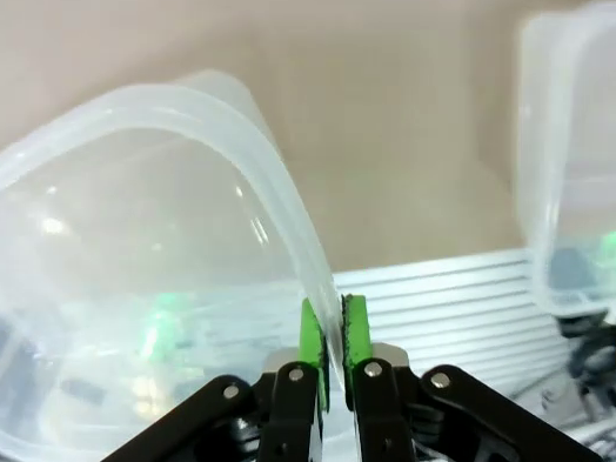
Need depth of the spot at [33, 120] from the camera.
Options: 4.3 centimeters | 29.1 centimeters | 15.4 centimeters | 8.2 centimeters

29.1 centimeters

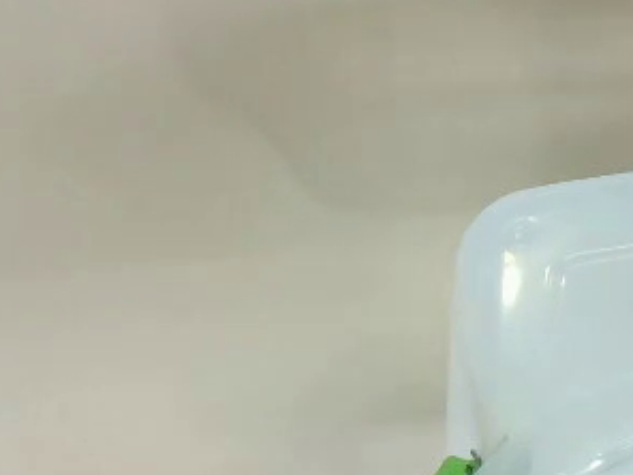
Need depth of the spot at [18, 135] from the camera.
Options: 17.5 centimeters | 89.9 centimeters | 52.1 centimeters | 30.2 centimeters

30.2 centimeters

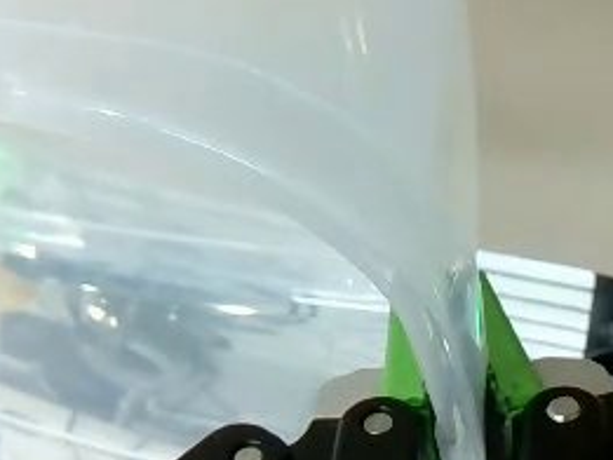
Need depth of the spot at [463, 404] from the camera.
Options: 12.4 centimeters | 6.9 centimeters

12.4 centimeters

